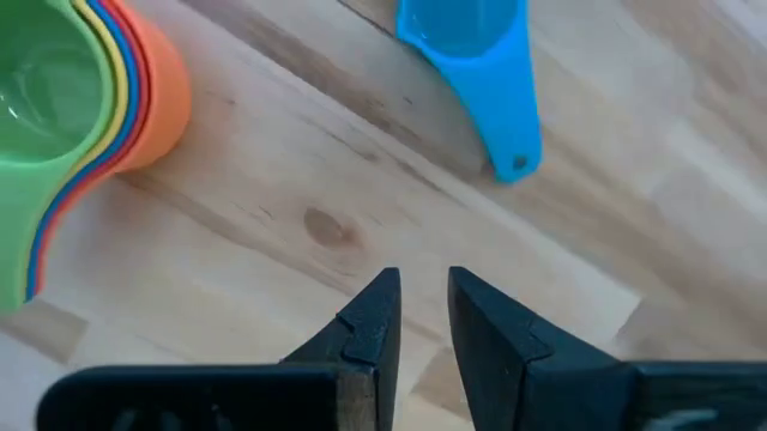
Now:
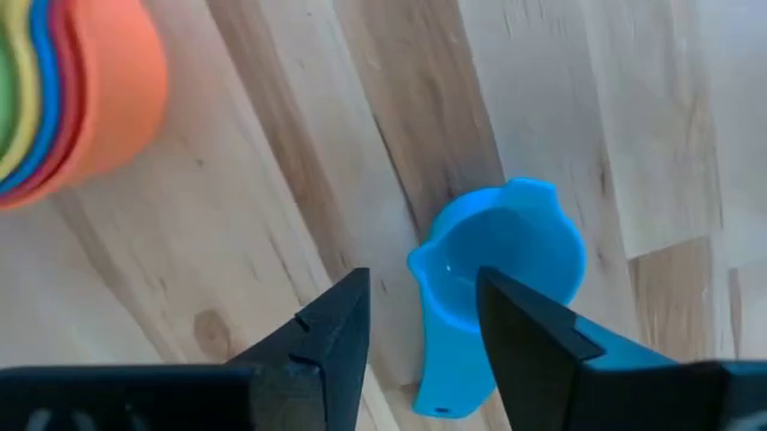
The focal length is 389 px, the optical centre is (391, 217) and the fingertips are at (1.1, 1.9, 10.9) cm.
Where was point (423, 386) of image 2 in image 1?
[494, 157]
